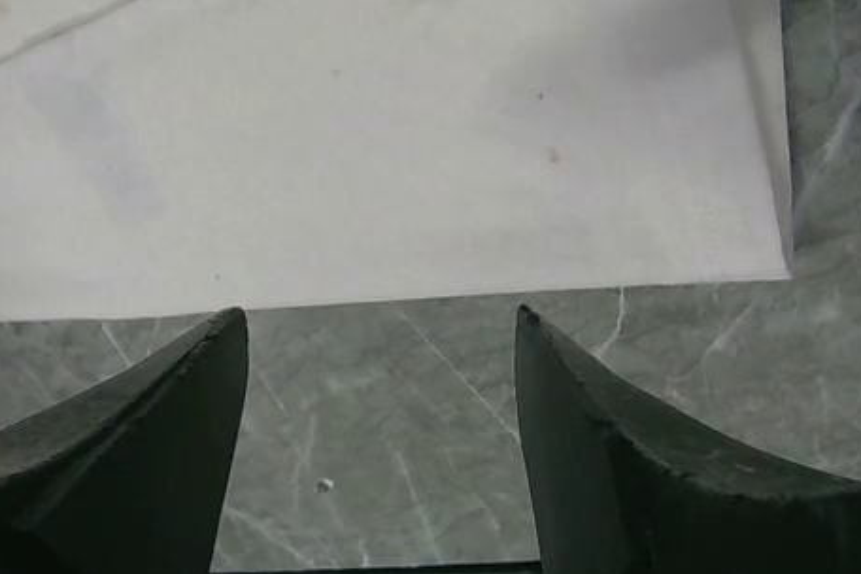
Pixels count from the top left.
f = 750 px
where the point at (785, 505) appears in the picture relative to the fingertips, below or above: below
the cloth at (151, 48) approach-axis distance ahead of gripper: 10 cm
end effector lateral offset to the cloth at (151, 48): 7 cm to the left
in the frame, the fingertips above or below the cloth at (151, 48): below
